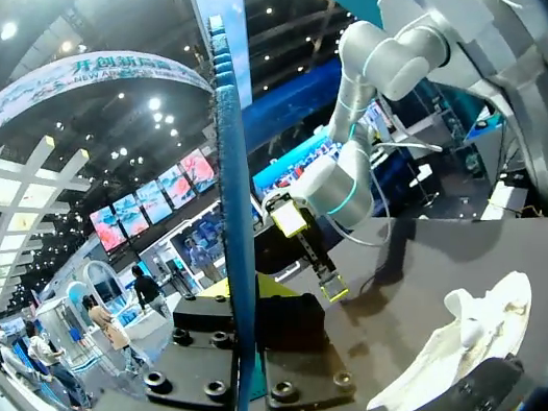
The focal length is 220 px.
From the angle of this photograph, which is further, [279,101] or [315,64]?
[315,64]

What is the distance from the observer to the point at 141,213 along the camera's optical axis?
6.405 meters

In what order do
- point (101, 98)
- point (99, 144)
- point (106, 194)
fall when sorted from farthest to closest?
point (106, 194)
point (99, 144)
point (101, 98)

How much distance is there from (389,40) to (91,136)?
20.887ft

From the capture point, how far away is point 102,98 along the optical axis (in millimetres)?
3478

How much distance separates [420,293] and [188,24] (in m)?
5.704

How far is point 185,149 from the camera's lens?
22.464 feet

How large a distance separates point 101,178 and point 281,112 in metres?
6.241

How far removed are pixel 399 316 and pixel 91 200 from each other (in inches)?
328.03

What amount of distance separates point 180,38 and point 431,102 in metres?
5.153

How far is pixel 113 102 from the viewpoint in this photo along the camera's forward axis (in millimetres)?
3770

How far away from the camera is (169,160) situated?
266.59 inches

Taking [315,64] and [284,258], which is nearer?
[284,258]

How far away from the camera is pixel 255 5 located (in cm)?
363.9

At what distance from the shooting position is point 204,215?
6.791m

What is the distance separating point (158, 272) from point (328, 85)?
6.973m

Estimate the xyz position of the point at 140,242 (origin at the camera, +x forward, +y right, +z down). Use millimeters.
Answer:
(6299, -4417, 1288)

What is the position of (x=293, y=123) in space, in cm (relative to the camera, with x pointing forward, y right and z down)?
(255.8, 24.4, -99.3)

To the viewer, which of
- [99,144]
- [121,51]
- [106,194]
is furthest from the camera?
[106,194]

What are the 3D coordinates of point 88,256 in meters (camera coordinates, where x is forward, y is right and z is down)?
(5.459, -6.360, 1.871)

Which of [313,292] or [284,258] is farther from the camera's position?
[313,292]

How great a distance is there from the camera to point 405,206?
2.516 m

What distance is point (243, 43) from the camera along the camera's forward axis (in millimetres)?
4243
